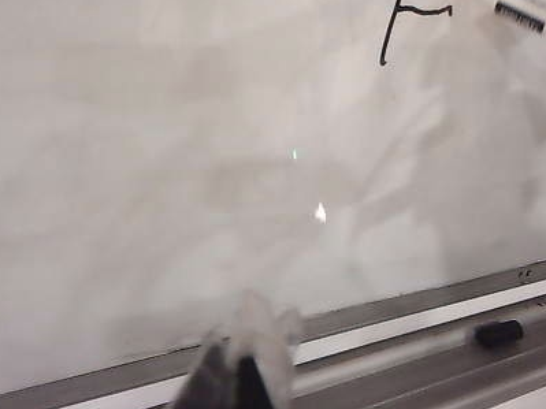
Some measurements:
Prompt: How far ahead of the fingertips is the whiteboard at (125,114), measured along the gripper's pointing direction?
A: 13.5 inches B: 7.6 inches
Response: B

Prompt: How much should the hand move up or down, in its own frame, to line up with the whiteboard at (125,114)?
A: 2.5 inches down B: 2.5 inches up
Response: A

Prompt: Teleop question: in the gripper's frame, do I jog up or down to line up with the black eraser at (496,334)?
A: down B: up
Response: A

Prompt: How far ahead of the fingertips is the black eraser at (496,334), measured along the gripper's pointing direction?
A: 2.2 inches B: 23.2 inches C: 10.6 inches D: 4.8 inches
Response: C

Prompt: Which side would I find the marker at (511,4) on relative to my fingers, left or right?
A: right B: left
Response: A

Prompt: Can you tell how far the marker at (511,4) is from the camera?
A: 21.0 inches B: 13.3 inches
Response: B

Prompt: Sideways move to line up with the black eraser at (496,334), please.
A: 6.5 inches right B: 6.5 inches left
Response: A

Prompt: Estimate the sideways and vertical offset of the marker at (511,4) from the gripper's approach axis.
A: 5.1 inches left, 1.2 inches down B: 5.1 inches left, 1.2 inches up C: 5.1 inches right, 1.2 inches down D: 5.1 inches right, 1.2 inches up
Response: C

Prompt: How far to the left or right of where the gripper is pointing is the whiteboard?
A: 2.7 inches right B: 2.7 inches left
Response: B

